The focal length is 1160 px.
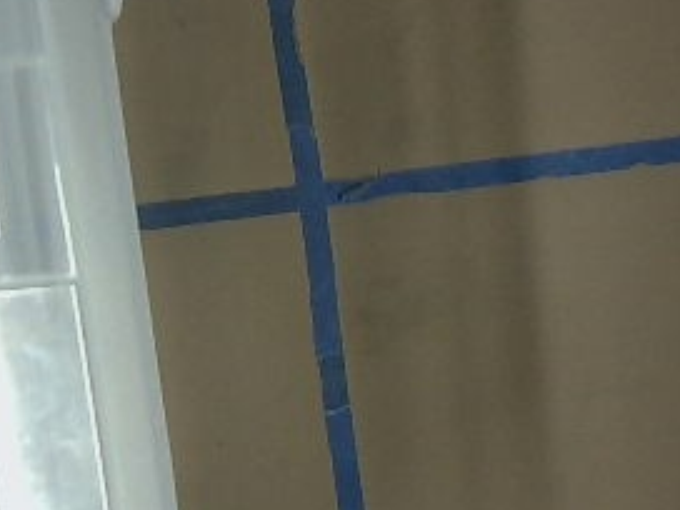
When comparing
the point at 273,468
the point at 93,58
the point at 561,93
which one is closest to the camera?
the point at 93,58

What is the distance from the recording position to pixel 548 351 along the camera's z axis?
44.1 cm

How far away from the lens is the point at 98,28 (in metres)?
0.265

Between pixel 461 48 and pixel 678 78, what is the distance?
80 mm

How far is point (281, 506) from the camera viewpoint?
0.454 metres

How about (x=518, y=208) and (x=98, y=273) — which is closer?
(x=98, y=273)

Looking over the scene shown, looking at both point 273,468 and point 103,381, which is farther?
point 273,468

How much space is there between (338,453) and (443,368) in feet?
0.172

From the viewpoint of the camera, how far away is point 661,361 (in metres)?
0.443

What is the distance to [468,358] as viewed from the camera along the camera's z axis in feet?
1.449

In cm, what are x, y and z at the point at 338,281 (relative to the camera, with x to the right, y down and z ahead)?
(0.0, 1.0, 43.4)

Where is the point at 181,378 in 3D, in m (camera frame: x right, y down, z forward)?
(-0.060, 0.047, 0.442)

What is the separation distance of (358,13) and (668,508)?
22.7 centimetres

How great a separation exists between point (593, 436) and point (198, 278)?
0.535 ft

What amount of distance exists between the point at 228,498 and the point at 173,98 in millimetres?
155

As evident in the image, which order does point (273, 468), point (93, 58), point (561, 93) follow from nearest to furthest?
point (93, 58)
point (561, 93)
point (273, 468)

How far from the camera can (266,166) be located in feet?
1.392

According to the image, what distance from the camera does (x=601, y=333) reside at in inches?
17.32

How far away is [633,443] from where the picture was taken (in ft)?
1.476

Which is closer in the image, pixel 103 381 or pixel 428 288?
pixel 103 381

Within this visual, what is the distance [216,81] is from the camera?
0.417 m

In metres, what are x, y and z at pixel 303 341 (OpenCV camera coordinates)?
(-0.014, 0.032, 0.439)

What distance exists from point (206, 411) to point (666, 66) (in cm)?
21.4
